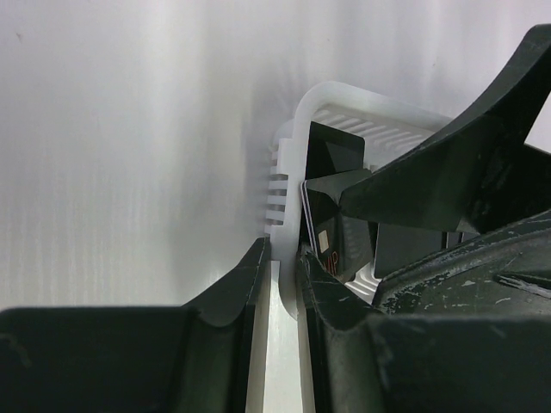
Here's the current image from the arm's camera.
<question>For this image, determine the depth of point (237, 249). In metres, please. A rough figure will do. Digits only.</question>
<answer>0.17</answer>
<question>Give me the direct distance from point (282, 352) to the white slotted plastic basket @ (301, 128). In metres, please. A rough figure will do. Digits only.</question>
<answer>0.12</answer>
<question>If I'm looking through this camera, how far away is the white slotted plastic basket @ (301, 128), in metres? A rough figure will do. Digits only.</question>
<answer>0.14</answer>
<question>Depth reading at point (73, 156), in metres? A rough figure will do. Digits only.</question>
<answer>0.13</answer>
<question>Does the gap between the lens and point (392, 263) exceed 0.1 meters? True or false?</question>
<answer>true</answer>
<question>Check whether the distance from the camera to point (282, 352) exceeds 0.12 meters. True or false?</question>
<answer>true</answer>
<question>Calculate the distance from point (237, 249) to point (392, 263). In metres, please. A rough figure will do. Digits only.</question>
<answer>0.09</answer>
